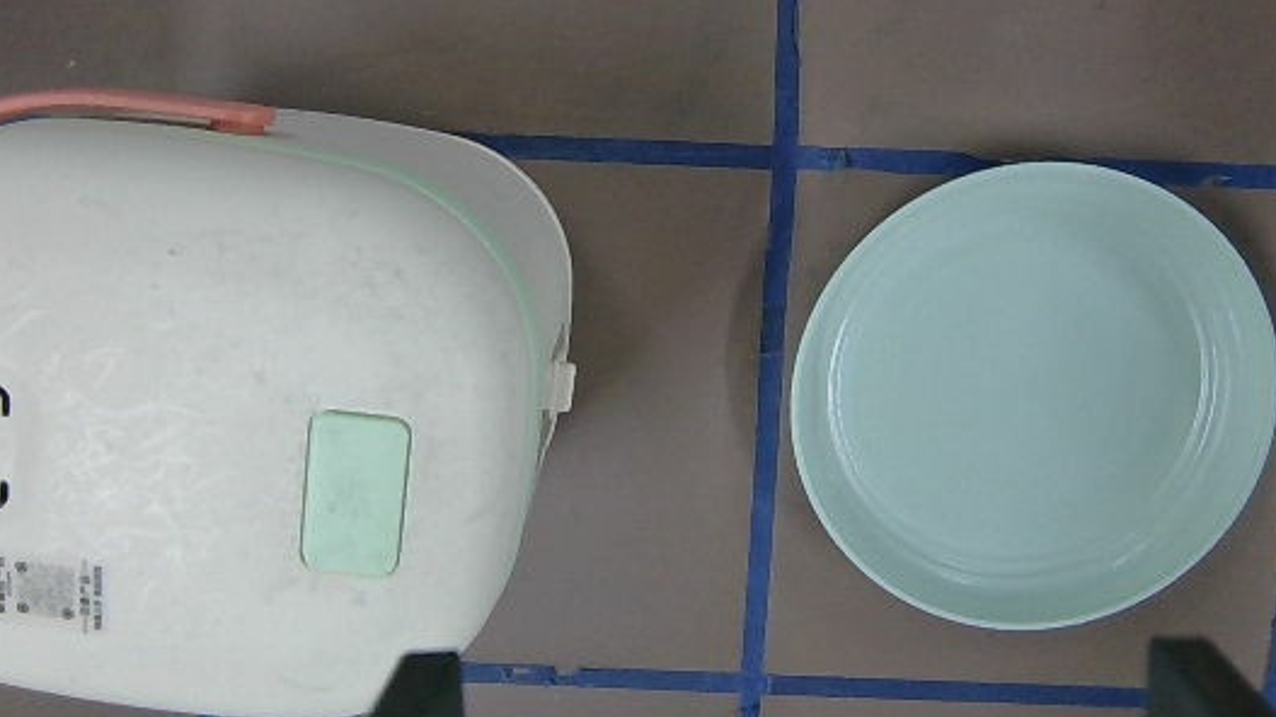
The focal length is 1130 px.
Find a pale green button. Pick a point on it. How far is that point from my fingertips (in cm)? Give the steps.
Where the fingertips would meet: pixel (797, 667), depth ≈ 16.0 cm
Pale green button: pixel (357, 454), depth ≈ 29.7 cm
Ahead = object depth - fingertip depth = 29.7 - 16.0 = 13.7 cm
Right of the fingertips ≈ -10.6 cm
Down from the fingertips ≈ -0.7 cm
Distance = √(ahead² + right² + down²) = √(13.7² + (-10.6)² + (-0.7)²) = 17.3 cm
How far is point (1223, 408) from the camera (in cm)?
48.0
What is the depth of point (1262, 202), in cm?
47.5
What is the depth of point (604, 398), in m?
0.491
